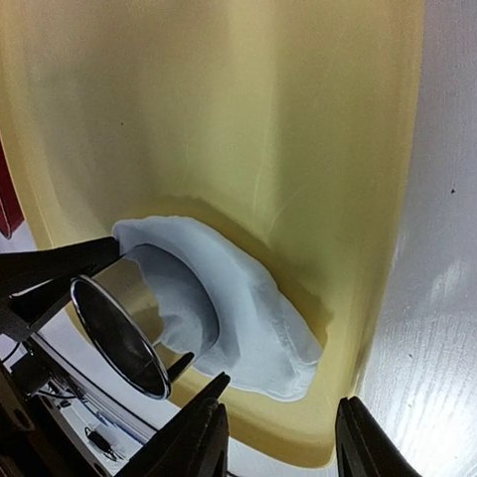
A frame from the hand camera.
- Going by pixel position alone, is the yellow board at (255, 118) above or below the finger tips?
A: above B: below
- A
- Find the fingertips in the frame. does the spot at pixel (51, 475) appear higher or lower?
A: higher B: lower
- B
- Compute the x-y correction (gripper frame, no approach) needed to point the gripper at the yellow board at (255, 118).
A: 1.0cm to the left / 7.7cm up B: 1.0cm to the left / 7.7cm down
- A
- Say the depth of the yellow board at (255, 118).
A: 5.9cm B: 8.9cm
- B
